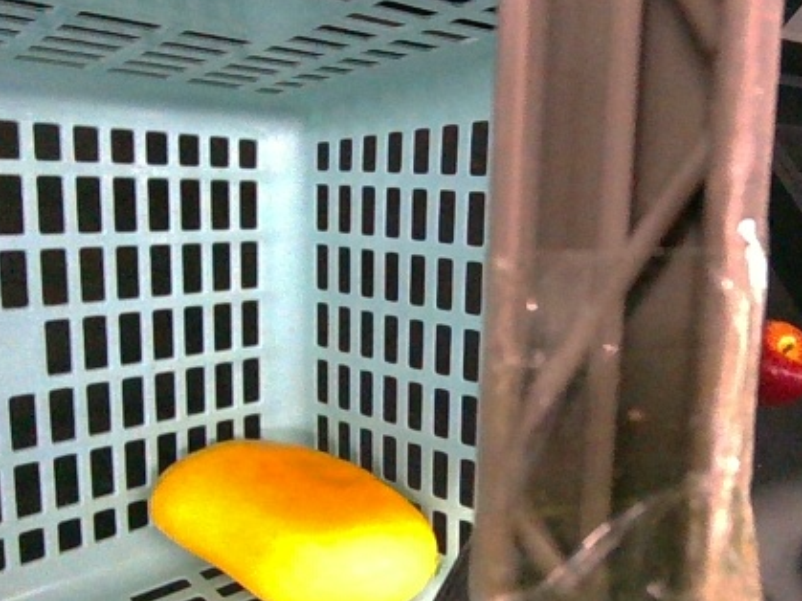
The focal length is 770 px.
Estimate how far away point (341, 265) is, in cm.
34.6
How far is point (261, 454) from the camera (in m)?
0.330
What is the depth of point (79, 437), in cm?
30.9
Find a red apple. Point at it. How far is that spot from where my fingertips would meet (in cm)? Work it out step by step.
Where the fingertips would meet: at (581, 447), depth ≈ 10.2 cm
Red apple: at (787, 351), depth ≈ 71.0 cm
Forward = object depth − fingertip depth = 71.0 − 10.2 = 60.8 cm
Right of the fingertips ≈ 25.3 cm
Down from the fingertips ≈ 2.1 cm
Total distance = √(forward² + right² + down²) = √(60.8² + 25.3² + 2.1²) = 65.9 cm
